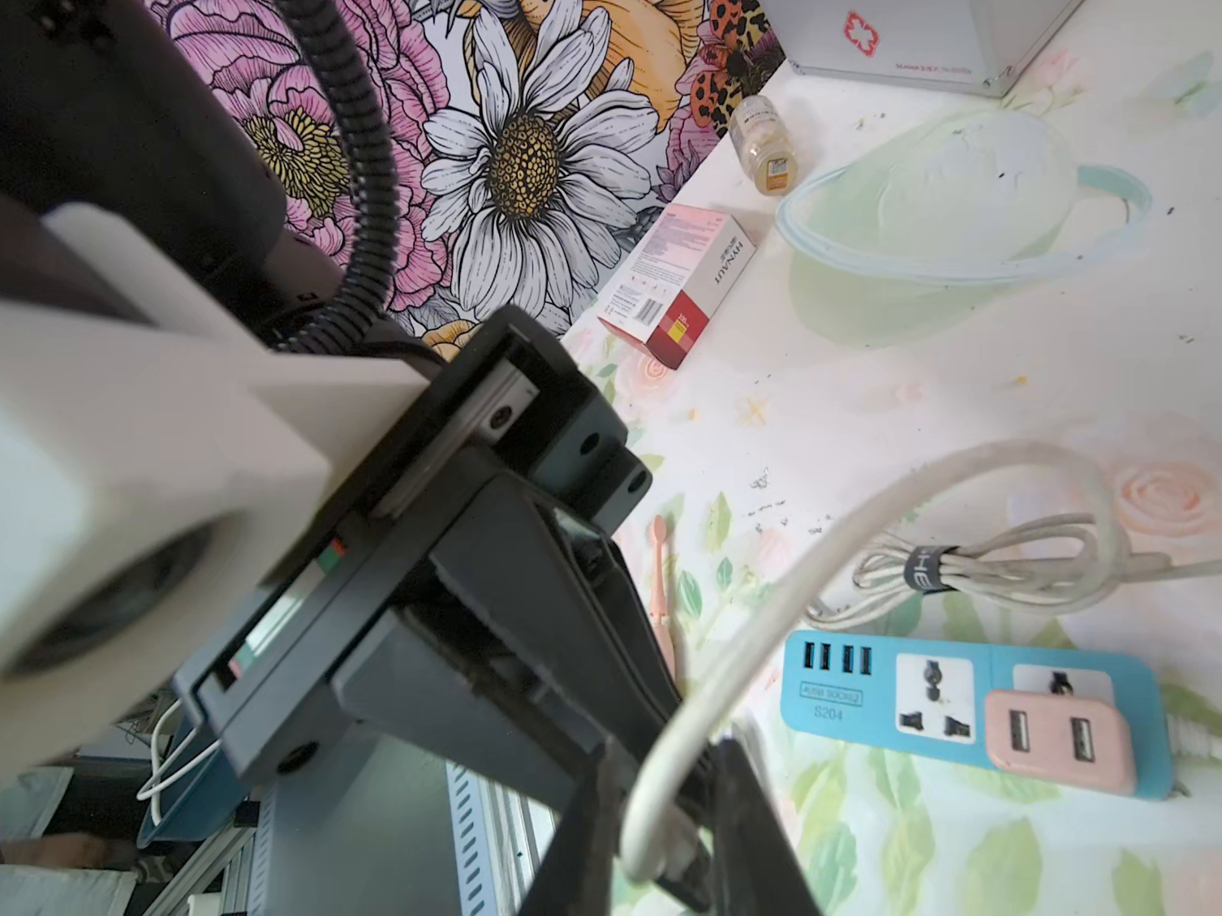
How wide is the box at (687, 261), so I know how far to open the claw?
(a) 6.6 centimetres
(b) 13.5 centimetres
b
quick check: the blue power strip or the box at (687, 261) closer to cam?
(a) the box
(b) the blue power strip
b
